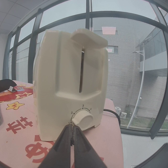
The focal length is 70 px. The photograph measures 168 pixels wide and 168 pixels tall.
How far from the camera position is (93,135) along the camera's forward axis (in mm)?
112

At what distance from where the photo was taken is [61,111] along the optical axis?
0.083 m

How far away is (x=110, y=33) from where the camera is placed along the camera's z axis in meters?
0.923

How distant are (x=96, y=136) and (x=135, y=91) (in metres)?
1.075

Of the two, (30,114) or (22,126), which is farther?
(30,114)

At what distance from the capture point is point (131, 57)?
878mm

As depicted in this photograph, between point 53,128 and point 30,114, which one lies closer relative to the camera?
point 53,128

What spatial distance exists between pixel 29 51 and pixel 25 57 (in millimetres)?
452

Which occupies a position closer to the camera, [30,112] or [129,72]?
[30,112]

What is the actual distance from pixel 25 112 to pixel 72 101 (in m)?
0.158

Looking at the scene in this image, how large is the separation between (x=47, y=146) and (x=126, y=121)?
4.372ft

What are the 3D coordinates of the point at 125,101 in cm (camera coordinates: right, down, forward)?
(63.3, 24.6, 95.2)

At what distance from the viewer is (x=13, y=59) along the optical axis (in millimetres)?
1770

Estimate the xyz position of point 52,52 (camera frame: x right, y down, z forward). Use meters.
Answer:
(-0.037, -0.039, 0.073)

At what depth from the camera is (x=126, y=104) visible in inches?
37.43

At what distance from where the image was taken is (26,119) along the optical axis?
0.111 meters

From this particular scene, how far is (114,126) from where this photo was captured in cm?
14.5
